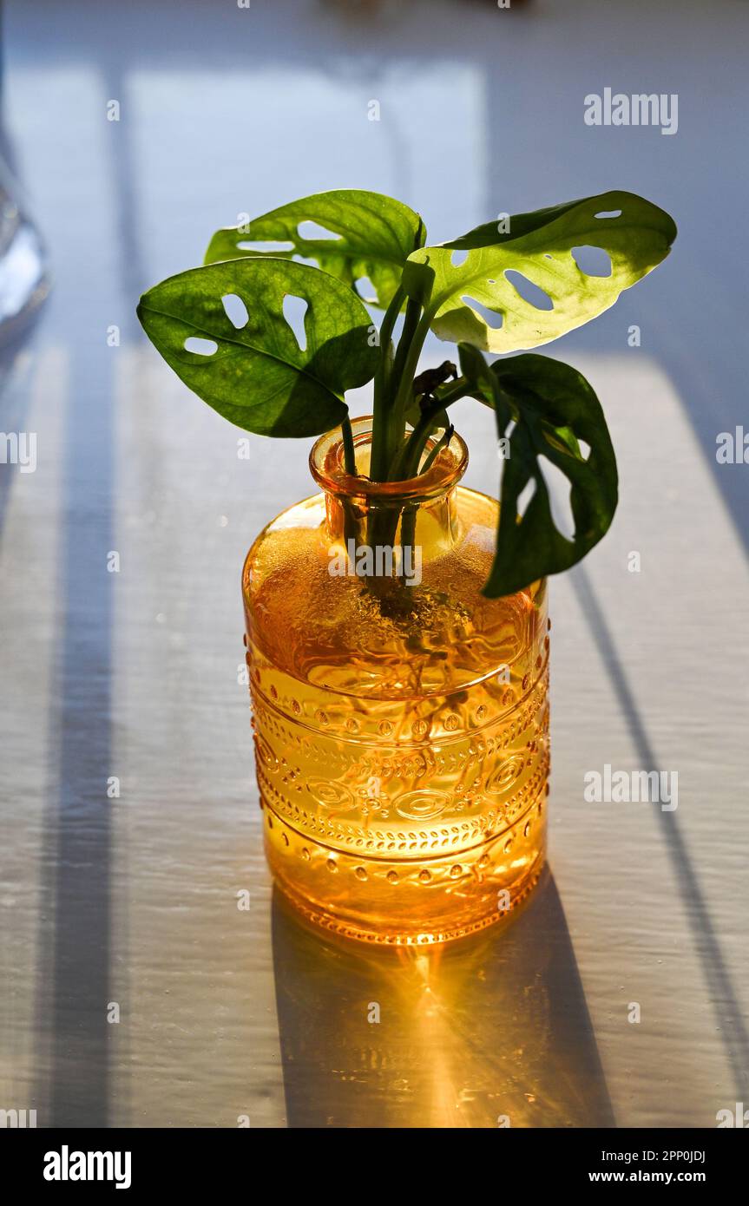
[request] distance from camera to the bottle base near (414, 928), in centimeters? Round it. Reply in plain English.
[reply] The bottle base near (414, 928) lies at roughly 55 centimetres from the camera.
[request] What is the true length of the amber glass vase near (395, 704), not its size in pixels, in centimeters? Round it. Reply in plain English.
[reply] The longest measurement of the amber glass vase near (395, 704) is around 13 centimetres.
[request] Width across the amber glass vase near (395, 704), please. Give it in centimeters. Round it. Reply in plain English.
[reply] Edge to edge, the amber glass vase near (395, 704) spans 7 centimetres.
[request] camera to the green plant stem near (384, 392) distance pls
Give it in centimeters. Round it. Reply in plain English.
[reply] From the lens, the green plant stem near (384, 392) is about 49 centimetres away.
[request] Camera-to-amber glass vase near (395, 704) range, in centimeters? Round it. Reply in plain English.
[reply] The camera's distance to the amber glass vase near (395, 704) comes out to 52 centimetres.
